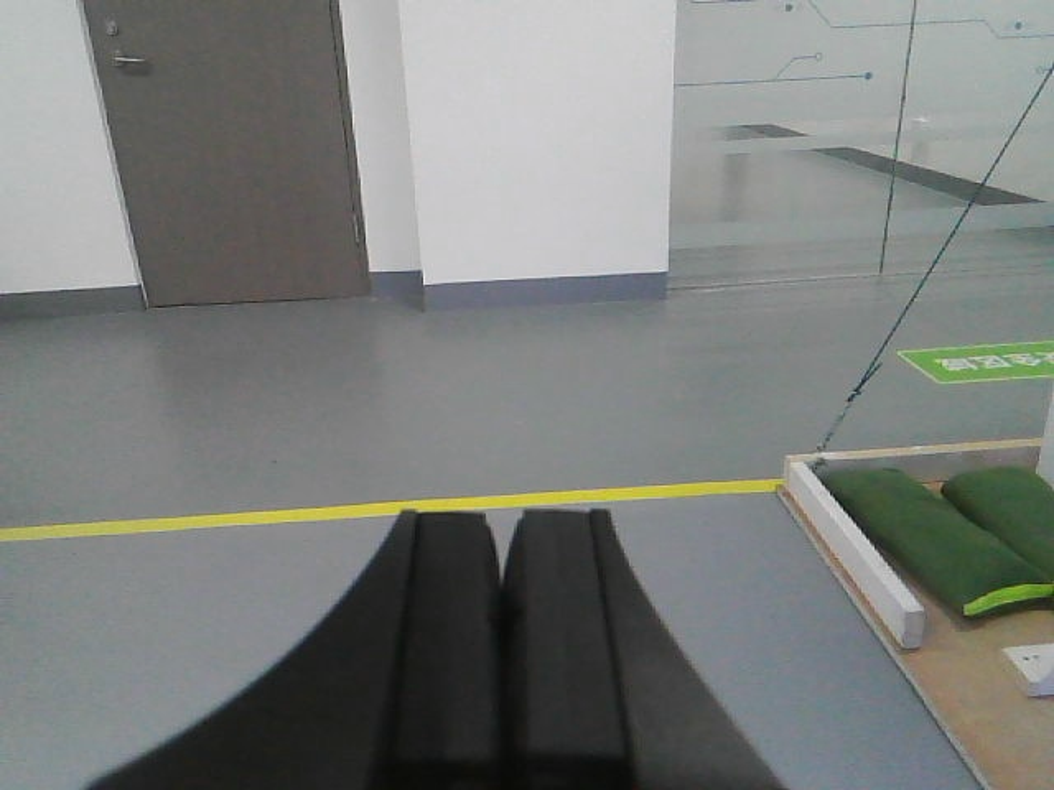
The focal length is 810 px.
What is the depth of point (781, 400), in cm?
226.6
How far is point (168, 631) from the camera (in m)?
1.49
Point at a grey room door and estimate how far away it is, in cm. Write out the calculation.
Pixel: (223, 148)
Endpoints: (115, 161), (352, 133)
Apparent size = √((352 - 115)² + (161 - 133)²) = 239 px
True size ≈ 92.1 cm
Depth = focal length × true size / apparent size = 810 × 92.1 / 239 = 312.1 cm
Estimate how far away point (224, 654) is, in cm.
142.6
